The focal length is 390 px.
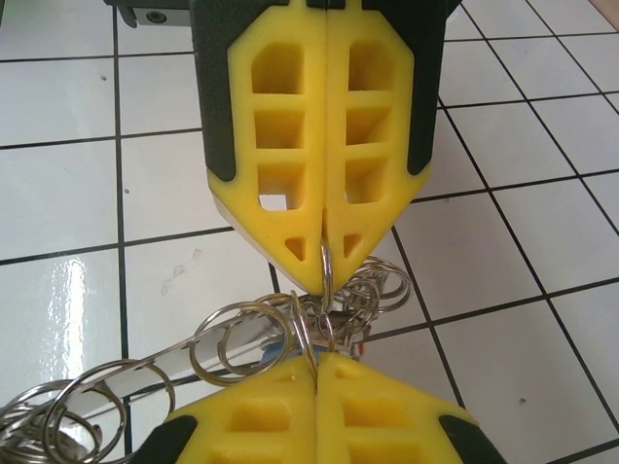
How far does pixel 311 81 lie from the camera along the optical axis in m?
0.079

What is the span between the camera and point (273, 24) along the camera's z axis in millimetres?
74

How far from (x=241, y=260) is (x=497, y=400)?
19.6cm

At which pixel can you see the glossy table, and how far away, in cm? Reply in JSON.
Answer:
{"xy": [77, 290], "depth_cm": 24.8}

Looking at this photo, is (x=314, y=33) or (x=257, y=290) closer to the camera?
(x=314, y=33)

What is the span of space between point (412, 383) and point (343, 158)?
0.208 meters

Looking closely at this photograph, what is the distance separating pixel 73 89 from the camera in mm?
329

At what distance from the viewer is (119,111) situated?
1.063 feet

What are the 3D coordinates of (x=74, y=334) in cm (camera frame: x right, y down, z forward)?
(-14.5, 6.3, 23.5)

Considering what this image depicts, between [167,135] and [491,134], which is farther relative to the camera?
[491,134]

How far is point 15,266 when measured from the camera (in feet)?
0.820

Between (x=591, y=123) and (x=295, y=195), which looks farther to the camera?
(x=591, y=123)

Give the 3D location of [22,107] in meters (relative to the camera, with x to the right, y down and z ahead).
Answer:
(-0.235, -0.102, 0.313)

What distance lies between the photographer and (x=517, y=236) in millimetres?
316

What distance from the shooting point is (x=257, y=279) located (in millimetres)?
268

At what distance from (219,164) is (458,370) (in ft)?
0.782

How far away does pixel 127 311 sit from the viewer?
0.245m

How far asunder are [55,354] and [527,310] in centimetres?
32.1
